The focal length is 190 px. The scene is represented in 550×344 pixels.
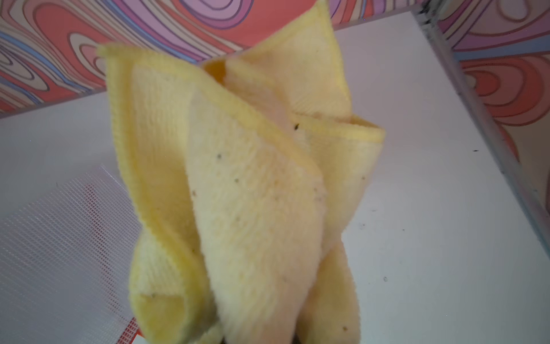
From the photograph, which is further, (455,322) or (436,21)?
(436,21)

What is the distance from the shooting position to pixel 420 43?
39.0 cm

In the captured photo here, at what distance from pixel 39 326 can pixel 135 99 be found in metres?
0.487

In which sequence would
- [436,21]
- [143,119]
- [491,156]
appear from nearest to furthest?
[143,119], [491,156], [436,21]

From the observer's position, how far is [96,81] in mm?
488

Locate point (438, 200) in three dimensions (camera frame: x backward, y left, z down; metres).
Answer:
(-0.298, -0.264, 0.042)

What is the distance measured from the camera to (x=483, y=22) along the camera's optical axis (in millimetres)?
343

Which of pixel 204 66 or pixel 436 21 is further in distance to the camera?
pixel 436 21

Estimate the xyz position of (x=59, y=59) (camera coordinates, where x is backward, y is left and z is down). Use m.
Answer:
(-0.431, 0.469, -0.236)

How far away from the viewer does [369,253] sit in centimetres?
28.8

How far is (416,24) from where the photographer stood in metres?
0.407

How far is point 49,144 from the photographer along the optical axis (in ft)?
1.399

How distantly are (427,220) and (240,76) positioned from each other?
13.89 inches

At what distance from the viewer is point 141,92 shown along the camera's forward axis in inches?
2.56

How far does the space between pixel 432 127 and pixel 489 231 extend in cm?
16.5

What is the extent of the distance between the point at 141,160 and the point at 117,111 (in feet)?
0.055

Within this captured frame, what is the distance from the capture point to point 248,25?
42.2 cm

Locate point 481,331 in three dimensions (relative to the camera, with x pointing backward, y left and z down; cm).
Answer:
(-24.8, -27.6, 19.2)

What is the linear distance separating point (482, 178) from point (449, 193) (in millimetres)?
57

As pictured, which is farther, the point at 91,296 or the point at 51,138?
the point at 51,138

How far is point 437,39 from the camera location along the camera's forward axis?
0.402 metres

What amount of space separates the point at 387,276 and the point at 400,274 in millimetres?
18

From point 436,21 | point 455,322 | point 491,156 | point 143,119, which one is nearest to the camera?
point 143,119
